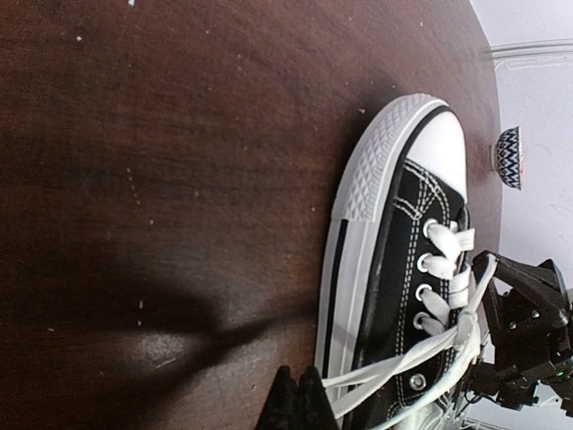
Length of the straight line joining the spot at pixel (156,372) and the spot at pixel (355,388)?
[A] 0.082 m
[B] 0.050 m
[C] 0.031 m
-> A
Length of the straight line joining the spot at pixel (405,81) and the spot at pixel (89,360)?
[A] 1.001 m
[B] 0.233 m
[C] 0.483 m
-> B
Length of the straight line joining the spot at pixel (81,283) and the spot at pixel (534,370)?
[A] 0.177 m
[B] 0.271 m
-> B
